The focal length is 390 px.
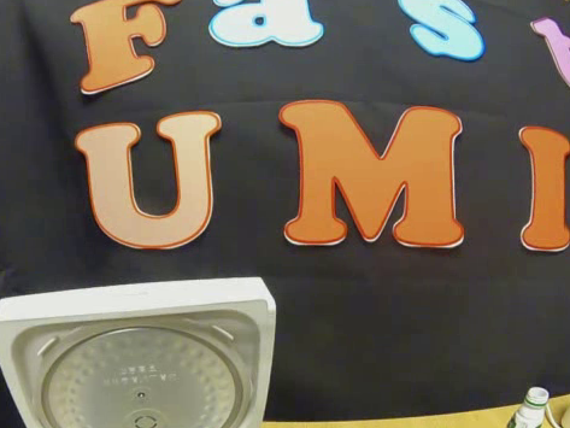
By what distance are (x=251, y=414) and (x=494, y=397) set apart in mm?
736

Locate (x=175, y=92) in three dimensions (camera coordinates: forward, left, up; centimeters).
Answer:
(75.1, 20.8, 29.7)

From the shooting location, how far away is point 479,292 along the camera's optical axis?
2.405ft

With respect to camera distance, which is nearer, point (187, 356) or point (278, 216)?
point (187, 356)

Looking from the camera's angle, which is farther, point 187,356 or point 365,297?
point 365,297

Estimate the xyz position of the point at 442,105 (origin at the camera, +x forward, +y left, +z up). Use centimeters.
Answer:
(72.5, -33.4, 26.3)

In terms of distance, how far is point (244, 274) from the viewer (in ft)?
2.475

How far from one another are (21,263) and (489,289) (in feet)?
3.621

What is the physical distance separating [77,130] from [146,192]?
24.2cm

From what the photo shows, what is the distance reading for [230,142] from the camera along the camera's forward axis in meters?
0.744

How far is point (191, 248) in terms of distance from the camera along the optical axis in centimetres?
76.2

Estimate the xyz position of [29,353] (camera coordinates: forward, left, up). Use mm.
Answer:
(242, 206, -125)

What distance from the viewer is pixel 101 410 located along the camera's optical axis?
27.7cm

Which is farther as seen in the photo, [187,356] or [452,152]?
[452,152]

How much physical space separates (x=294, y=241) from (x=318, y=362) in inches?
11.31

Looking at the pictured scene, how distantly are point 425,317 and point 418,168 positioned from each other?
0.333 m

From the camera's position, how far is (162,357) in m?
0.283

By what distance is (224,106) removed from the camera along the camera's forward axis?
0.744m

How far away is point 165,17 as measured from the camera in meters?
0.747

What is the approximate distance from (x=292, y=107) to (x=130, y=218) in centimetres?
42.4

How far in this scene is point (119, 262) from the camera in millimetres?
781
